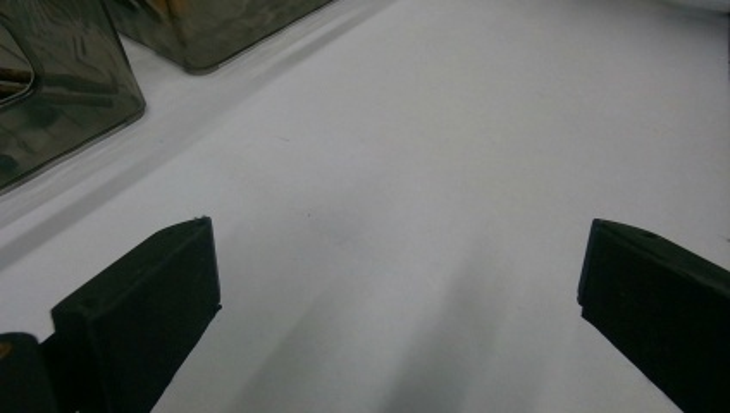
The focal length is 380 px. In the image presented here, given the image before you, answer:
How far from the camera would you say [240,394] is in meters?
0.11

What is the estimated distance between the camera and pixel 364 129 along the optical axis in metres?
0.19

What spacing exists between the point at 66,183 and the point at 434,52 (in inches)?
8.31

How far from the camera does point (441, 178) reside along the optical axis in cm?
17.7

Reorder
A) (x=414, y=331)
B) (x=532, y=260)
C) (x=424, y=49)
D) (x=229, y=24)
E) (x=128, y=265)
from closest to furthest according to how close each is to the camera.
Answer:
(x=128, y=265), (x=414, y=331), (x=532, y=260), (x=229, y=24), (x=424, y=49)

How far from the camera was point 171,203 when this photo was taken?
151 mm

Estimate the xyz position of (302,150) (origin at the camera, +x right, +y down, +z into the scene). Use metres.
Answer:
(-0.030, -0.026, 0.177)

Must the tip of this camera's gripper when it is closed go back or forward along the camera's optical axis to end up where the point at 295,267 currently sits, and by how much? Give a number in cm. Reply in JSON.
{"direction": "forward", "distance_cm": 2.8}

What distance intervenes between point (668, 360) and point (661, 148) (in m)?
0.19

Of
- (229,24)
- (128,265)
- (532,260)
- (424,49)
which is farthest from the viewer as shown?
(424,49)

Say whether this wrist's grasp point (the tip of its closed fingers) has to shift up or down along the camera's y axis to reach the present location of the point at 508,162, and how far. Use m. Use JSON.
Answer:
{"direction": "up", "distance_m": 0.030}

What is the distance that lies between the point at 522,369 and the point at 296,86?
0.559ft

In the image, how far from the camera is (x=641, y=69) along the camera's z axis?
0.26m

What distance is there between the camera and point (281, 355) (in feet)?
0.40

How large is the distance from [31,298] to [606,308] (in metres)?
0.17

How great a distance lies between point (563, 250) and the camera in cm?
16.0

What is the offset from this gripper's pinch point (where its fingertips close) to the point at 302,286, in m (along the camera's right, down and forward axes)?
(-0.033, 0.022, 0.023)

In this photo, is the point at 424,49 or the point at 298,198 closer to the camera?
the point at 298,198

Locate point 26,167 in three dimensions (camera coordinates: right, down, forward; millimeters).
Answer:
(-134, -15, 147)

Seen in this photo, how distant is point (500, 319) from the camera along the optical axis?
13.8 centimetres

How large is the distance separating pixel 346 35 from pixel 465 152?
11.7cm

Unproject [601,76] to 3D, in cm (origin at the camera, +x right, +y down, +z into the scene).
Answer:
(15.9, -8.7, 24.9)

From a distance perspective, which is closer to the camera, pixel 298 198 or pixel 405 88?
pixel 298 198

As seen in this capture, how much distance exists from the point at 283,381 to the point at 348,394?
2.1 cm

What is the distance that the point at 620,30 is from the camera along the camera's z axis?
294mm

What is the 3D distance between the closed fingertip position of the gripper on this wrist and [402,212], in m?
0.05

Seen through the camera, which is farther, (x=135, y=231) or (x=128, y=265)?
(x=135, y=231)
